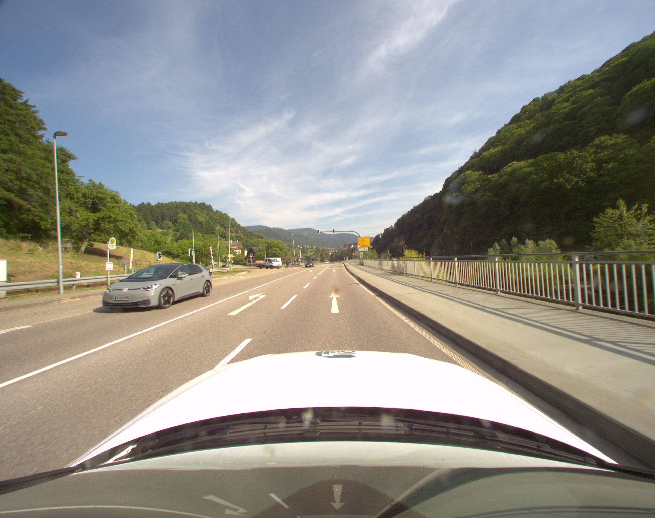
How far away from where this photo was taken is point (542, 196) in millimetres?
72846

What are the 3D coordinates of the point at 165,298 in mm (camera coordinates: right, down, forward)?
(-5808, 1401, 8549)

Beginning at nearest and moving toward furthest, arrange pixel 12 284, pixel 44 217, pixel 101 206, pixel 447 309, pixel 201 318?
pixel 447 309 < pixel 201 318 < pixel 12 284 < pixel 44 217 < pixel 101 206

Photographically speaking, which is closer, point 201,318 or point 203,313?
point 201,318

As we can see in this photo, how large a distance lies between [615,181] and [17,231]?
361 ft

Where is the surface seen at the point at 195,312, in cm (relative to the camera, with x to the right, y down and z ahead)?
(-428, 169, 766)

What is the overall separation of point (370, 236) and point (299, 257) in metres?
27.0

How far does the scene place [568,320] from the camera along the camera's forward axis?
4536 millimetres

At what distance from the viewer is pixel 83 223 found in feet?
89.6

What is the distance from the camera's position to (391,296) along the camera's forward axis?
8.89 metres

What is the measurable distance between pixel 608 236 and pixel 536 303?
46.2 metres

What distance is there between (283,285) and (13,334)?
10.5m

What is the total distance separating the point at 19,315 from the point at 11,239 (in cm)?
2593

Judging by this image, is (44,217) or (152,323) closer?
(152,323)

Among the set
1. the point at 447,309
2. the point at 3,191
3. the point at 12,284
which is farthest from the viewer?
the point at 3,191

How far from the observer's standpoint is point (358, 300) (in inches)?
356

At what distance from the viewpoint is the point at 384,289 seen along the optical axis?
415 inches

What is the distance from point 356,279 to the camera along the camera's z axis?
19005mm

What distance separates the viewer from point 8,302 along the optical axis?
33.2 feet

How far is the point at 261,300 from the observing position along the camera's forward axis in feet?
31.7

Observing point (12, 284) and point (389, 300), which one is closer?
point (389, 300)

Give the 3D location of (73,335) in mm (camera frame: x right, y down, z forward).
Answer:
(-5691, 1691, 5392)

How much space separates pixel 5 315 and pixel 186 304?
5.32 meters
